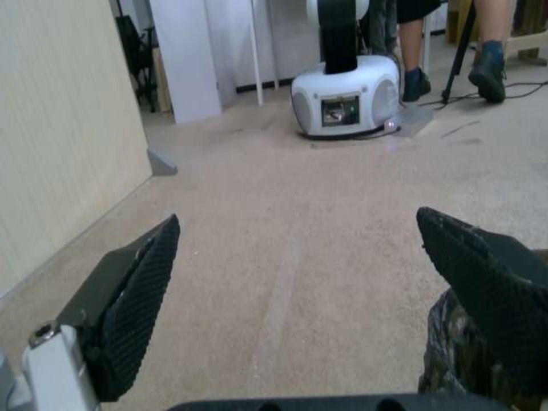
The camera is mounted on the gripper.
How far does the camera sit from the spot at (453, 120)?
approximately 120.6cm
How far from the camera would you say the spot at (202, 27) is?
approximately 162.6cm
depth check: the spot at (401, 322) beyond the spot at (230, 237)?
no
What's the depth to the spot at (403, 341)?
approximately 48.1cm
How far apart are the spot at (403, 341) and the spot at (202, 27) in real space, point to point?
approximately 162.9cm
